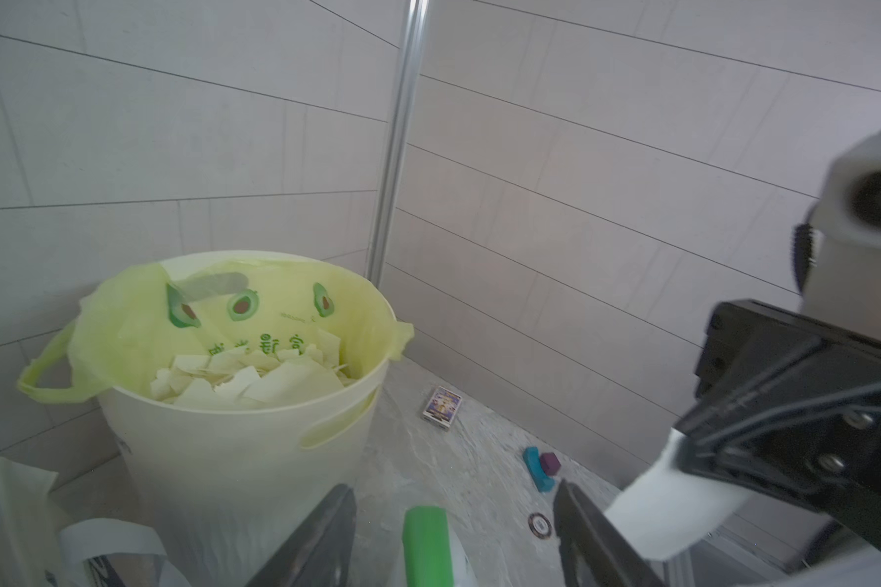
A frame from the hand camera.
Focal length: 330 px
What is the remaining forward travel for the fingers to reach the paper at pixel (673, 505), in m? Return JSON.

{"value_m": 0.038}

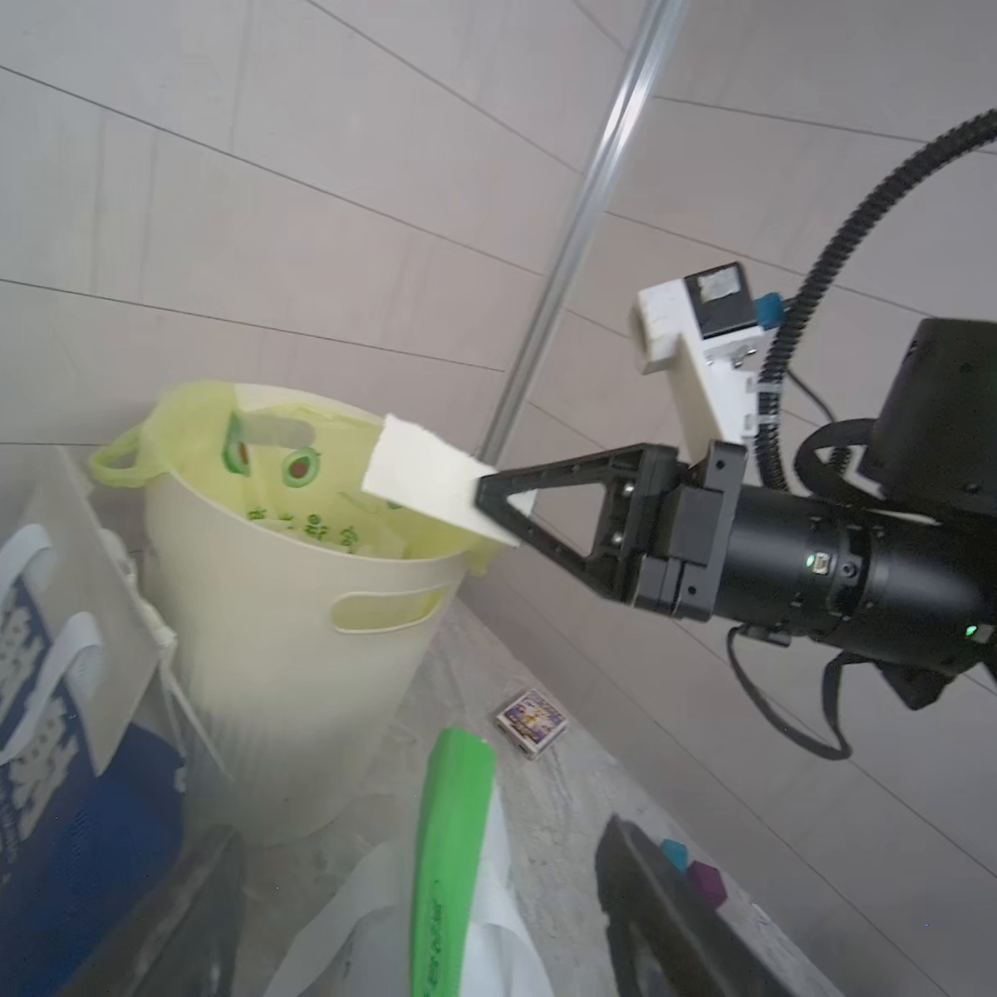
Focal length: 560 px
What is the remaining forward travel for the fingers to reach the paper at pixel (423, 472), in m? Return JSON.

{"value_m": 0.203}

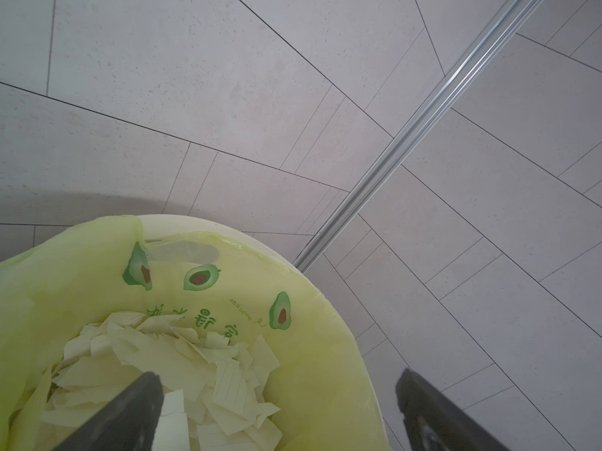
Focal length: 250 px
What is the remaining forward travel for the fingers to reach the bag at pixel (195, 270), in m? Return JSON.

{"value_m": 0.155}

